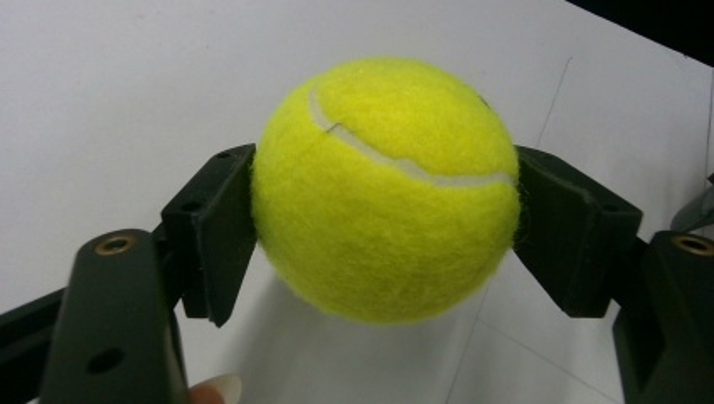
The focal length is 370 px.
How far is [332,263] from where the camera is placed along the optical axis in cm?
7.9

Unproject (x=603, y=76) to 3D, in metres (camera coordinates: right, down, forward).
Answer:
(0.161, -0.081, 0.234)

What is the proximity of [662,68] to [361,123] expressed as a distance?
280 millimetres

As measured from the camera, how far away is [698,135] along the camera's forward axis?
221mm

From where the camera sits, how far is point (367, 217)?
0.074 meters

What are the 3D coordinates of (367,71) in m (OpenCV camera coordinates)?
(0.003, -0.031, 0.086)

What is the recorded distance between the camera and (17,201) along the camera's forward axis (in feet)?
0.446

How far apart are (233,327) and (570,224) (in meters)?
0.110

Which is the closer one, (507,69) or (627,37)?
(507,69)

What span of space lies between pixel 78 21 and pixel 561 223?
9.18 inches

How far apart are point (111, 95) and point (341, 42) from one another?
120 millimetres

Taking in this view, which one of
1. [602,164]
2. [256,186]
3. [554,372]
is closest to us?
[256,186]

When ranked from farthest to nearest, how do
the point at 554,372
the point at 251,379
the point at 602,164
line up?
1. the point at 602,164
2. the point at 554,372
3. the point at 251,379

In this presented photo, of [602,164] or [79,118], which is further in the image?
[602,164]

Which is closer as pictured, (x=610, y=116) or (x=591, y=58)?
(x=610, y=116)

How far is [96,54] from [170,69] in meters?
0.035

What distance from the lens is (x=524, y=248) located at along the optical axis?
0.321ft

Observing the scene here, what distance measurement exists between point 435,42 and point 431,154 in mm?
173

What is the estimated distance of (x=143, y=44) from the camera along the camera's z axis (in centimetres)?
18.4

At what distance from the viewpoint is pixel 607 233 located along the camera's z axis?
7.3 centimetres

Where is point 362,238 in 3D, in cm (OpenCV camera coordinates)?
(0.2, 0.8, 7.5)

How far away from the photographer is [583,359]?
0.483 feet

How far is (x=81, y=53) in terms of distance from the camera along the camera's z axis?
17.4 cm
